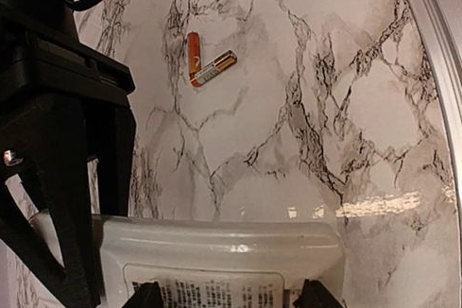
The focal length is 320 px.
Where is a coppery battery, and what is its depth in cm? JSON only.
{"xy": [227, 59], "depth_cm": 24.8}
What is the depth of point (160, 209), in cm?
26.5
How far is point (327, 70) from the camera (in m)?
0.201
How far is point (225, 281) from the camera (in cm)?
9.5
